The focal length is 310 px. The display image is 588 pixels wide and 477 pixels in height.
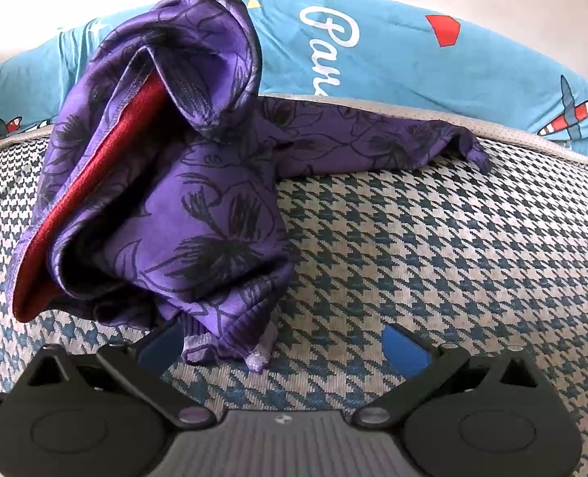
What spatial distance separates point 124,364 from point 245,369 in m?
0.119

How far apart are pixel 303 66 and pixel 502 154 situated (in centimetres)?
30.8

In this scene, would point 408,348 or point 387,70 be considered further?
point 387,70

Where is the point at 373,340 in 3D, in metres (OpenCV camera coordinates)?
(0.054, 0.068, 0.193)

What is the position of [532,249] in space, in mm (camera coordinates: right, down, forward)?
(248, 8, 246)

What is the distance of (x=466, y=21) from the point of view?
1.088 feet

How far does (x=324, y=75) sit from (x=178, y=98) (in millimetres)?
277

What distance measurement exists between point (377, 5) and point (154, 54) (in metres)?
0.341

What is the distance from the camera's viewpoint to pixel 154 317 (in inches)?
7.52

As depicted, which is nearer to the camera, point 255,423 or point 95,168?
point 255,423

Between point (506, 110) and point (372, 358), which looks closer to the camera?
point (372, 358)

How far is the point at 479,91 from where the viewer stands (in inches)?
14.71

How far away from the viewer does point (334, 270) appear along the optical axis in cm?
23.1

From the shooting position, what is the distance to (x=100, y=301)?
0.174 metres

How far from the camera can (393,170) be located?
0.997 feet

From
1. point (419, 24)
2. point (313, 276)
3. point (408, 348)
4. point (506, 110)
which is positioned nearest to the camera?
point (408, 348)

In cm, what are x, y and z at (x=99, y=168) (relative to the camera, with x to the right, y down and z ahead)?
(-12.1, -4.5, 16.1)

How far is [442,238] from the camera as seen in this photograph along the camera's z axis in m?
0.252

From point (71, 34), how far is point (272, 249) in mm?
526

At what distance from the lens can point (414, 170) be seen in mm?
307

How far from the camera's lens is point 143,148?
18.6 cm

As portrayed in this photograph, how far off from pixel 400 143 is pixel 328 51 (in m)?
0.174

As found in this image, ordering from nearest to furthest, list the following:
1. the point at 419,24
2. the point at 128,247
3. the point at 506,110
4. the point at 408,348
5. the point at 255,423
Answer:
the point at 255,423
the point at 408,348
the point at 128,247
the point at 419,24
the point at 506,110
